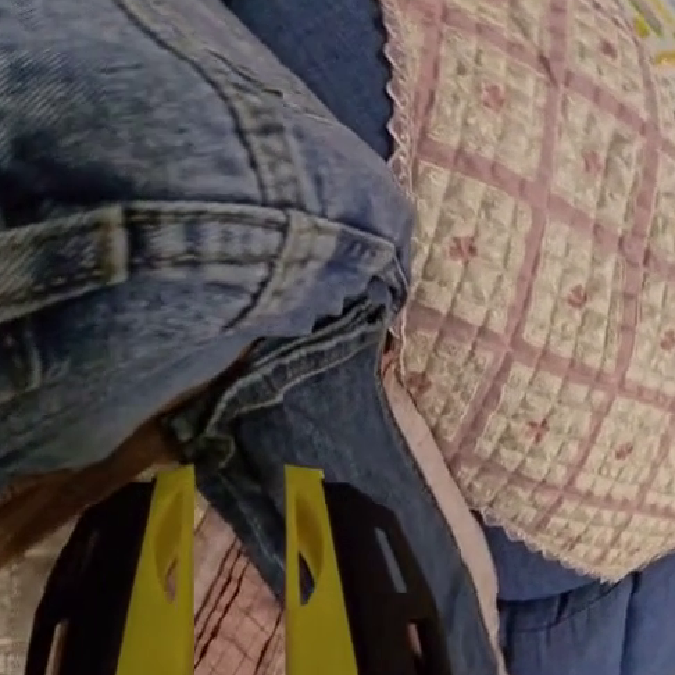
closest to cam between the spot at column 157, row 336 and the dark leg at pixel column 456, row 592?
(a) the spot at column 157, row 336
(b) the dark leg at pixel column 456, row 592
(a) the spot at column 157, row 336
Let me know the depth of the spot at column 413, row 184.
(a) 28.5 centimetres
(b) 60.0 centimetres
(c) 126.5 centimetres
(b) 60.0 centimetres
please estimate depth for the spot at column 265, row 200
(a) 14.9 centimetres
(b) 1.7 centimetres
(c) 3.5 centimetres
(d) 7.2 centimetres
(a) 14.9 centimetres
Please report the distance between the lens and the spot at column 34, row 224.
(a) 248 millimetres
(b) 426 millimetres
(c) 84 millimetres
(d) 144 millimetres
(c) 84 millimetres
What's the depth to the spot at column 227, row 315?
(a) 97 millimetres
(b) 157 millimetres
(b) 157 millimetres
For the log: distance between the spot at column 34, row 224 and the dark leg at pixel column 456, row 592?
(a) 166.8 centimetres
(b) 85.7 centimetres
(b) 85.7 centimetres
